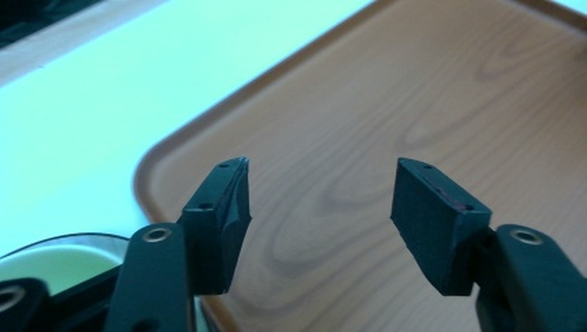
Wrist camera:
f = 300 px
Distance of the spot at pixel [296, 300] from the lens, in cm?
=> It's 17.8cm away.
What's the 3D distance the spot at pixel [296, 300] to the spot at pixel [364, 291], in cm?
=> Around 4.1cm, point to point.
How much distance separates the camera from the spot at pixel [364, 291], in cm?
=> Looks like 17.8cm.
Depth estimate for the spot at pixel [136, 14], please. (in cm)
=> The camera is 31.8cm from the spot at pixel [136, 14].
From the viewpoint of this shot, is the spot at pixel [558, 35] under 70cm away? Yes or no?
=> yes
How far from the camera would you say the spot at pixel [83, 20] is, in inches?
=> Estimated at 12.5in.
